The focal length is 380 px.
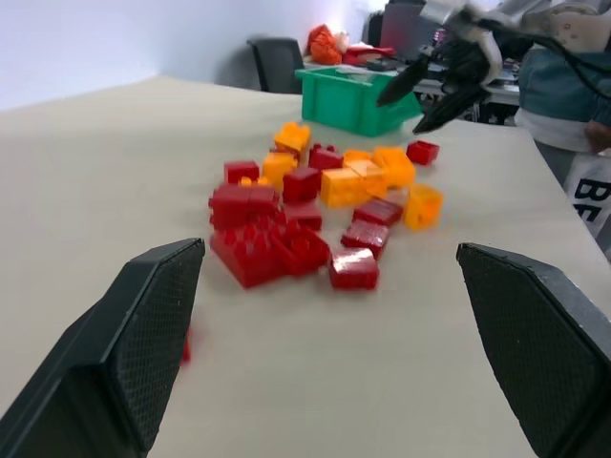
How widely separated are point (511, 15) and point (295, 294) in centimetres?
37.2

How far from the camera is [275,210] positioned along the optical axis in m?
0.32

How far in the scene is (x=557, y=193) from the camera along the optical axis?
1.565 ft

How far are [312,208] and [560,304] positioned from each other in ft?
0.93

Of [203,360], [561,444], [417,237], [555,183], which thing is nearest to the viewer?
[561,444]

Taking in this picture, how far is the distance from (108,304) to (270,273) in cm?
21.6

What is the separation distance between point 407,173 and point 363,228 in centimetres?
12.7

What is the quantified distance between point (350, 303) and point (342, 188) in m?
0.15

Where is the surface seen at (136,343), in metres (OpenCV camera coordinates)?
(-0.029, 0.019, 0.063)

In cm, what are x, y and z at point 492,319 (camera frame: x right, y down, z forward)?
(4.3, 2.0, 8.5)

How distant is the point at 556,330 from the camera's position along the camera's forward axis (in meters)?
0.07

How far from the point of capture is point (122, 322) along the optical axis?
61 millimetres

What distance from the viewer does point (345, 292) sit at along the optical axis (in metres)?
0.28

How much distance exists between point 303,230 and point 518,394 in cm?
22.3

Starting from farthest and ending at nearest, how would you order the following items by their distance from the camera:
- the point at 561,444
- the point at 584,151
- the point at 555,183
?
1. the point at 584,151
2. the point at 555,183
3. the point at 561,444

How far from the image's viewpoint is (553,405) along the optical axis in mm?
65

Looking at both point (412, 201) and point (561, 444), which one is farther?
point (412, 201)

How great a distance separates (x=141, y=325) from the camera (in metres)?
0.07

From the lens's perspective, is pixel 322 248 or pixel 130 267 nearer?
pixel 130 267

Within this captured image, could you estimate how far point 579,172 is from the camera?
38.12 inches

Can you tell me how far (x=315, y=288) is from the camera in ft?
0.92

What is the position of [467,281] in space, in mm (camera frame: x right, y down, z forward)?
(42, 13, 98)
